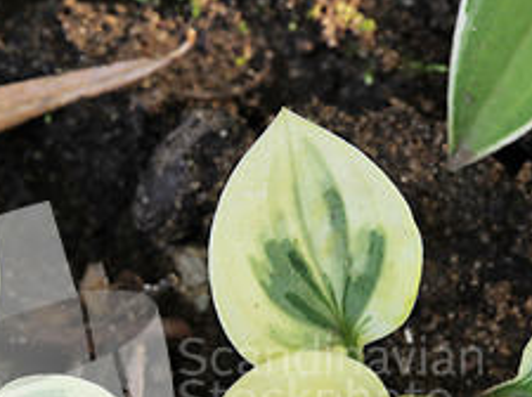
Query: What's the camera's distance to the green leaf near (310, 246)?
Result: 31.5 cm.
Query: Edge to edge, how wide is the green leaf near (310, 246)?
Result: 4.0 cm.
